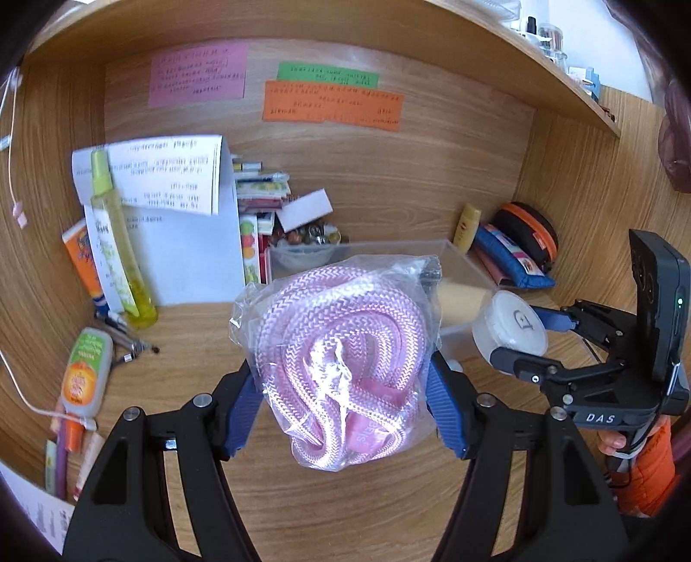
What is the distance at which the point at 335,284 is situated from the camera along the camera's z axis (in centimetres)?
9.0

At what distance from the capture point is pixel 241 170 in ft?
0.987

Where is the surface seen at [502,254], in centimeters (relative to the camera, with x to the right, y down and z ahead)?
(27.9, -4.3, 41.1)

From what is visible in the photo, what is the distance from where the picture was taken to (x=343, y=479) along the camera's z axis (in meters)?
0.171

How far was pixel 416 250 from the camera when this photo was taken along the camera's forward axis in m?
0.358

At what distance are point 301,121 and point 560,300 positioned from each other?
0.558 meters

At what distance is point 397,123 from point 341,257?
0.237 meters

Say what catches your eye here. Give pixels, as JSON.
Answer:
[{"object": "coiled pink braided cord", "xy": [341, 367]}, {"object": "wooden desk", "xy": [380, 510]}]

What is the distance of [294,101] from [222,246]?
224 mm

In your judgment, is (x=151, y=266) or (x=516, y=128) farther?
(x=516, y=128)

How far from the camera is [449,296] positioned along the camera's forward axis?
0.281 metres

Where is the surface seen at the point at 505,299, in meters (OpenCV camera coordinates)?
(0.126, 0.016, 0.181)

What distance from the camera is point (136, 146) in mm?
162

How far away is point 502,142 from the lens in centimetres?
41.3

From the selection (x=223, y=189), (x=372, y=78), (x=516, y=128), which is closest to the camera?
(x=223, y=189)

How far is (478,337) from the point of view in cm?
17.7

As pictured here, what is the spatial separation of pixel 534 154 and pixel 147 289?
0.723m

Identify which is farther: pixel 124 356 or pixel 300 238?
pixel 300 238
